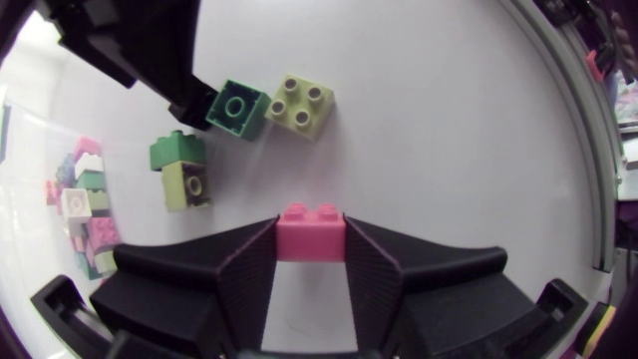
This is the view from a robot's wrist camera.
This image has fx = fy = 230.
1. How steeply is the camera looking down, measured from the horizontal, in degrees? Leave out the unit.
81
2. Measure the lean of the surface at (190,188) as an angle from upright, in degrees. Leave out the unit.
4
